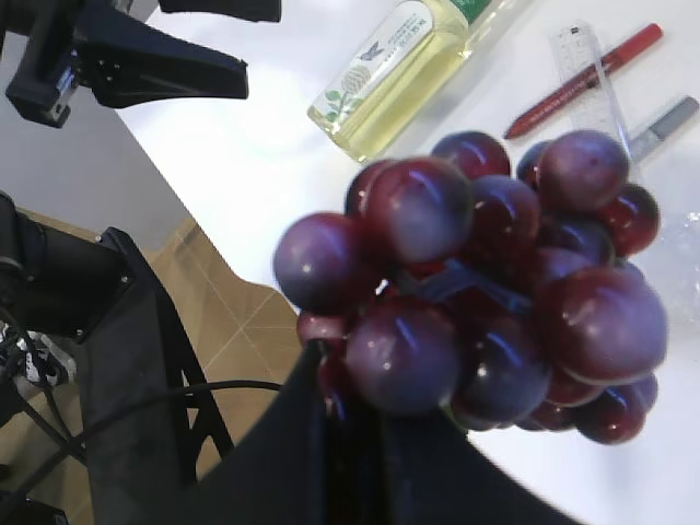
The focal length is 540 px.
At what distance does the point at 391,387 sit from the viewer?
3.07 inches

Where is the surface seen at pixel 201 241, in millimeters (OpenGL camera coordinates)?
(-457, 1, -1632)

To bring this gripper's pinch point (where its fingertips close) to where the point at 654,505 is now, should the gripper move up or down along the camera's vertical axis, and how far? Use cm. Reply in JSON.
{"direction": "down", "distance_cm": 13.3}

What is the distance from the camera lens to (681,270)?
352 mm

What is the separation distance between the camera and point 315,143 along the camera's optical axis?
1.747 ft

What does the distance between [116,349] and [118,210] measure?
1.008m

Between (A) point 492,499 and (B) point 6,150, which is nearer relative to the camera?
(A) point 492,499

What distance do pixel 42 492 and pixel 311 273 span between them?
2.053 meters

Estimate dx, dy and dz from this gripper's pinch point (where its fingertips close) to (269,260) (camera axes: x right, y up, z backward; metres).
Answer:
(-0.079, 0.007, -0.397)

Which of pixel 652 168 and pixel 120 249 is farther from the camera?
pixel 120 249

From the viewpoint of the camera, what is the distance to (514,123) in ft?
1.391

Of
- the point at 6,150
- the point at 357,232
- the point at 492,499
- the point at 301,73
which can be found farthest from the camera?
the point at 6,150

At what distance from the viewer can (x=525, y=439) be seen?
367 mm

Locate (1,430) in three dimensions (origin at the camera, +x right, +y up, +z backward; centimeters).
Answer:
(-123.5, -66.6, -190.2)

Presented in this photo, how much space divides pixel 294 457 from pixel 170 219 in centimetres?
162.2

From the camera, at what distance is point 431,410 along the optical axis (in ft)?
0.280

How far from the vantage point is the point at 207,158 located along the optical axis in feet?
1.982

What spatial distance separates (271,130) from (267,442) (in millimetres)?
515

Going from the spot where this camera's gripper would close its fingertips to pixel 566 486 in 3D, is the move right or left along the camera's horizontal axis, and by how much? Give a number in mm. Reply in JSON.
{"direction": "right", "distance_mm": 139}

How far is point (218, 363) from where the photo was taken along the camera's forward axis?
148.1 cm

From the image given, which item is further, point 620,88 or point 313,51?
point 313,51

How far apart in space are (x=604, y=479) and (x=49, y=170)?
1282mm

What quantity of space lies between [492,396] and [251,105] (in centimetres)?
55.3

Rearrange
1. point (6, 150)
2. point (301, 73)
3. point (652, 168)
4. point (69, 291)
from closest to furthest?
point (652, 168)
point (69, 291)
point (301, 73)
point (6, 150)

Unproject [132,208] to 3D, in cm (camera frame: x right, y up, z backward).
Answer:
(-60.3, 9.1, -148.2)

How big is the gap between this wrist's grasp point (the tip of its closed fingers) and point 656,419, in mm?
299

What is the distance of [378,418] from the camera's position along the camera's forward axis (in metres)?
0.088
